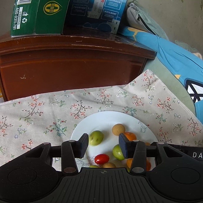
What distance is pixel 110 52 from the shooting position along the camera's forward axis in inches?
11.57

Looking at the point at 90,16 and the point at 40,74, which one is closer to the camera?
the point at 40,74

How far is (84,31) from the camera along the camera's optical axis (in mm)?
302

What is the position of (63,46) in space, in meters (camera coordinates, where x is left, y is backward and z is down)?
(0.080, -0.219, -0.116)

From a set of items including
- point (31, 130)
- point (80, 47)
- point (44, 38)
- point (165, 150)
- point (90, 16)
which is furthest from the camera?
point (90, 16)

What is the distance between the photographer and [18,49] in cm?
17.3

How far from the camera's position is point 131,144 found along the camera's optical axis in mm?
103

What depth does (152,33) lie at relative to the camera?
38.6 centimetres

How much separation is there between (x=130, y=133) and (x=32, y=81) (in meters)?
0.261

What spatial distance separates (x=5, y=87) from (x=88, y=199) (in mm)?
308

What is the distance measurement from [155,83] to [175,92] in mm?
78

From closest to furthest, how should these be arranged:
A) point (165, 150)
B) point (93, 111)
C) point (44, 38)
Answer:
point (165, 150)
point (44, 38)
point (93, 111)

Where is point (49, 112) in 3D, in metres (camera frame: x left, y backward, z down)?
(0.126, -0.260, 0.026)

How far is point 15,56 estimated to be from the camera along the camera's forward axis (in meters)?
0.188

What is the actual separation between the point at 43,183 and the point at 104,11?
53.5 centimetres

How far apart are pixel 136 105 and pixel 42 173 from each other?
346mm

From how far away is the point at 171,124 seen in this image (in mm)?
315

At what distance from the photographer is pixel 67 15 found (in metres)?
0.386

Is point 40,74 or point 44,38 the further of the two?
point 40,74

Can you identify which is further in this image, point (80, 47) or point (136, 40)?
point (136, 40)

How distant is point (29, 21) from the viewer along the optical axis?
153 mm

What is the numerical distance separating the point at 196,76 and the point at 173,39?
86.6 centimetres

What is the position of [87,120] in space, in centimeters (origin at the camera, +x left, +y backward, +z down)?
(3.1, -25.7, 4.3)
